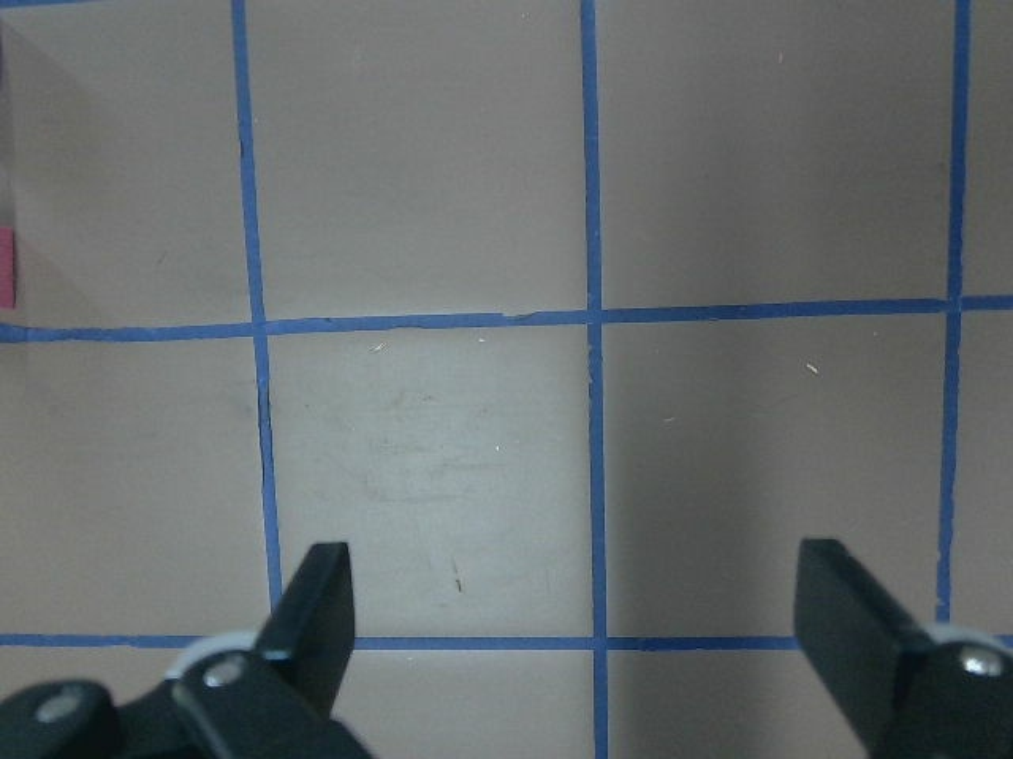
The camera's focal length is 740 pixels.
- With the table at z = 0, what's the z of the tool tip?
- 36.0 centimeters
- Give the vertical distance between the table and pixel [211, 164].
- 0.0 centimeters
